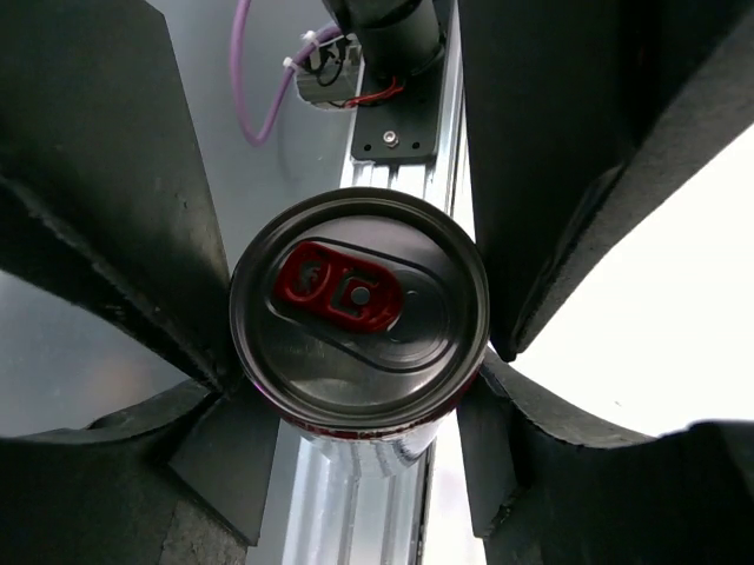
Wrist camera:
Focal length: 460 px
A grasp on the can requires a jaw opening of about 5.3cm.
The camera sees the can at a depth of 9.3cm.
